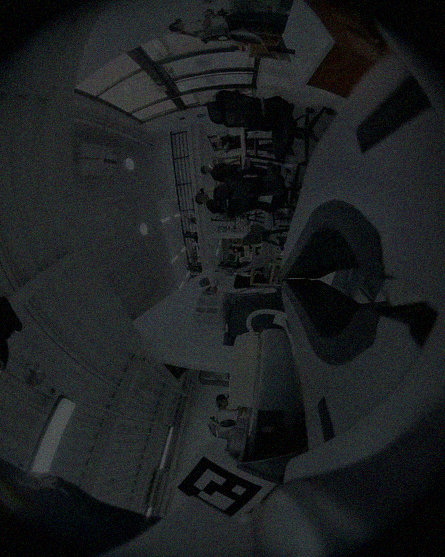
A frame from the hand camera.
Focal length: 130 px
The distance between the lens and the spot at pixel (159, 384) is 2.63 m.
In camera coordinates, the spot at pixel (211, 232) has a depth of 6.71 m.
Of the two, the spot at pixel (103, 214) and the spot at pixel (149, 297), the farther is the spot at pixel (149, 297).
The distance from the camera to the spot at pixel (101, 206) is 3.42 m.
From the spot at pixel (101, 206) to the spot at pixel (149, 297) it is 4.97 m.
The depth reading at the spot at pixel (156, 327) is 3.15 m.
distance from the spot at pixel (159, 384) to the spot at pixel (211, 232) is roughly 6.58 m
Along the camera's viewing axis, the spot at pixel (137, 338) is 1.78 m out.
